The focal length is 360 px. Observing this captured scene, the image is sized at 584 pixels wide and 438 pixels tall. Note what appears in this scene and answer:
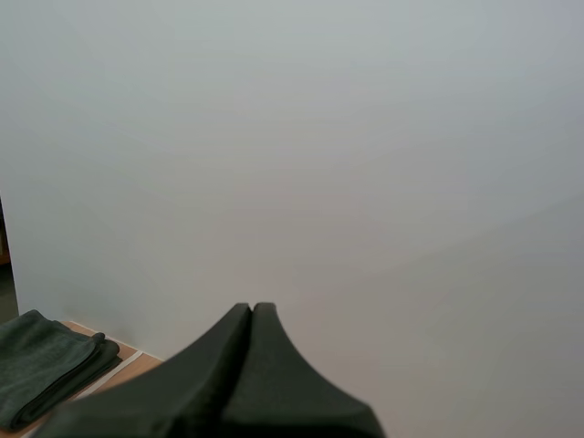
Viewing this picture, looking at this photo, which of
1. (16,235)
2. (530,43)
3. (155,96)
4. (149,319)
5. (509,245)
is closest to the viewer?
(530,43)

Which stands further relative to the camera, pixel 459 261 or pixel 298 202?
pixel 298 202

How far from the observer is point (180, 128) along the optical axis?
0.494 metres

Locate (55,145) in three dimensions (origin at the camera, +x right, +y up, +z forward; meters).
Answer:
(-0.404, 0.129, 0.588)

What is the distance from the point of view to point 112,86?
51.7cm

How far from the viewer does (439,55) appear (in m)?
0.365

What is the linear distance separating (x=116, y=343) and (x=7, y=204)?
13.79 inches

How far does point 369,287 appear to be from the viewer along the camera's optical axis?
1.486 ft

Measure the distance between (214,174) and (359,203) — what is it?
8.07 inches

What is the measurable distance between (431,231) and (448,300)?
0.088 meters

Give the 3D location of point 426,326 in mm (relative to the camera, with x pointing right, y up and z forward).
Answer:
(162, -129, 438)

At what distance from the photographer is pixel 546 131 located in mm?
347

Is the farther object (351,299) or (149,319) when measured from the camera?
(149,319)

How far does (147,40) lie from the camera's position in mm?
479

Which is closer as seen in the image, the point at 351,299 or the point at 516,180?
the point at 516,180

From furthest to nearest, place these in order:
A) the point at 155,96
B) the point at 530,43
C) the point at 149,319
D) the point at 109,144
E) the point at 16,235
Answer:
1. the point at 16,235
2. the point at 149,319
3. the point at 109,144
4. the point at 155,96
5. the point at 530,43

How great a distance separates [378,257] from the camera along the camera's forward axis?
17.30 inches

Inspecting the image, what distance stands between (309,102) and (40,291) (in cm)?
66.6

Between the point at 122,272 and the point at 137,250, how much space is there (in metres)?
0.060

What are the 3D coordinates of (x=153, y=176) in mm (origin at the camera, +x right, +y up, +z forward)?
(-214, 69, 530)

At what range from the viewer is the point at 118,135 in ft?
1.754

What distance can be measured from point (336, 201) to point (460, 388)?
284 mm

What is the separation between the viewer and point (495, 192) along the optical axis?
375 mm
